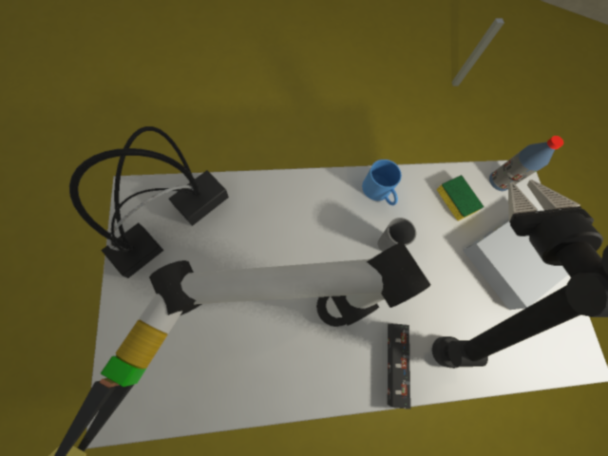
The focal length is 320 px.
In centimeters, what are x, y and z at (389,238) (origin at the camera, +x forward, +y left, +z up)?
(76.4, -20.4, -2.6)

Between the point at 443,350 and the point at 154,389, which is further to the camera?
the point at 443,350

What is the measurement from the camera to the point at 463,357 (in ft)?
2.192

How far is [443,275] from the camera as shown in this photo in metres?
0.852

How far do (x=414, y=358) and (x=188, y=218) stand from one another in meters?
0.651

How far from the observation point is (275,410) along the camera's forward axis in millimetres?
715

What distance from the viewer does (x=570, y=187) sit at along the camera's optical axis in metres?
2.060

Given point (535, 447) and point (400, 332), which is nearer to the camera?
point (400, 332)

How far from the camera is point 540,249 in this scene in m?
0.463

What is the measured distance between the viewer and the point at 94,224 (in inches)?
25.73

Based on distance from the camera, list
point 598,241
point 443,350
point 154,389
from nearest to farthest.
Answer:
point 598,241
point 154,389
point 443,350

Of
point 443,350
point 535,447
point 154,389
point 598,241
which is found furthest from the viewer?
point 535,447

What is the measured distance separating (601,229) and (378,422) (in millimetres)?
1809

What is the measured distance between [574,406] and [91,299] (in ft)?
8.197

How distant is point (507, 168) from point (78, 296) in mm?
1900

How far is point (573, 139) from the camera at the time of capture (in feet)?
7.192

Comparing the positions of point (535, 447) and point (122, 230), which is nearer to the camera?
point (122, 230)

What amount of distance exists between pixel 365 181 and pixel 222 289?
52.4cm

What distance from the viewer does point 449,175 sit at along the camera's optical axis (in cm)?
95.6

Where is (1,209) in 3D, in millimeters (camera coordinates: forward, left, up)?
(1698, 1610, 99)

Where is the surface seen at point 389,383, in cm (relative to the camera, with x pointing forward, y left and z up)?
(74.3, -19.8, -36.2)

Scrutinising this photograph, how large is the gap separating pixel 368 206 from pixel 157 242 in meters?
0.567

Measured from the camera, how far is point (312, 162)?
195.3 cm
